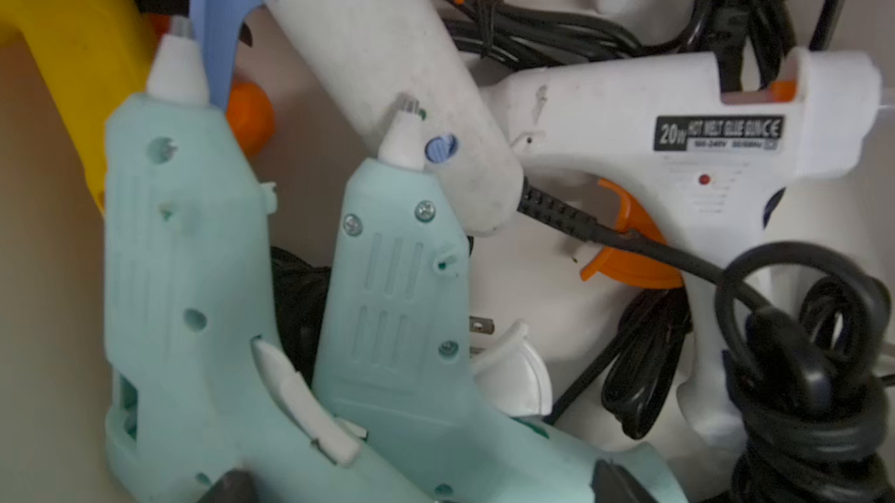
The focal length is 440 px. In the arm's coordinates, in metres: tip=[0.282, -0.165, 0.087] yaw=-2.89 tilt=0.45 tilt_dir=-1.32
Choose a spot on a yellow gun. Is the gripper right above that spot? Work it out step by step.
Yellow gun: at (74, 18)
Where the gripper would land: (409, 484)
Gap right in the image ≈ -0.088 m
Gap up in the image ≈ 0.104 m
Image right, in the arm's axes = (cos(yaw), sin(yaw)) = (cos(-2.89), sin(-2.89)) = (-0.969, -0.249)
Image up, in the arm's axes = (-sin(yaw), cos(yaw)) = (0.249, -0.969)
Move = gap right * image right + gap up * image up = -0.088 * (-0.969, -0.249) + 0.104 * (0.249, -0.969) = (0.111, -0.079) m
Target = tip + move = (0.282, -0.165) + (0.111, -0.079) = (0.393, -0.244) m
Distance to move = sqrt(0.111^2 + (-0.079)^2) = 0.136 m
Lined up (within 0.02 m)? 0.136 >= 0.02, so no
